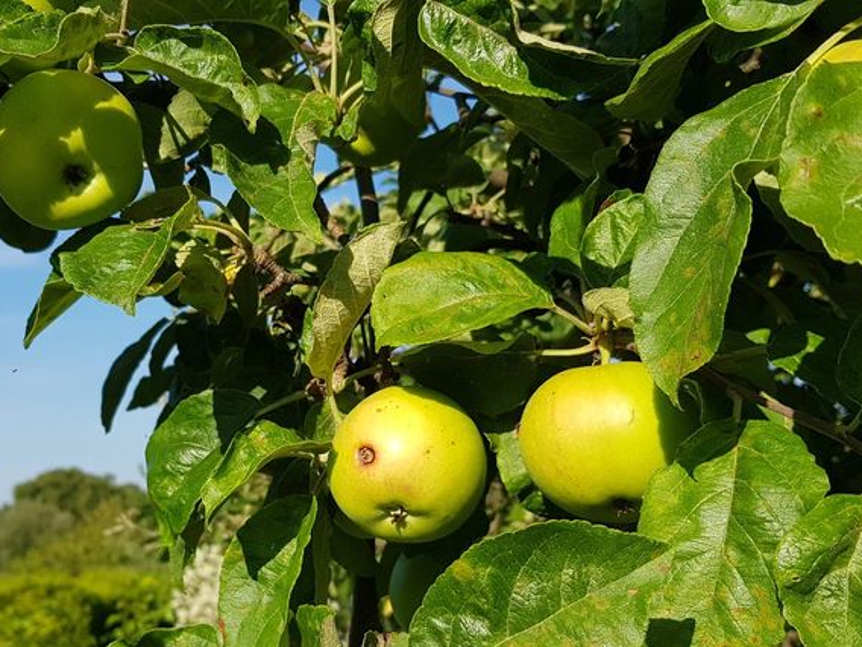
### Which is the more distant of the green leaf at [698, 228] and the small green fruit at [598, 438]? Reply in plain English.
The small green fruit sits farther back.

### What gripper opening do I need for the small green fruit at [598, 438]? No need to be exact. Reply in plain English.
62 mm wide.

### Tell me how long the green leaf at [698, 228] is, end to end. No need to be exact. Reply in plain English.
Probably 109 mm.

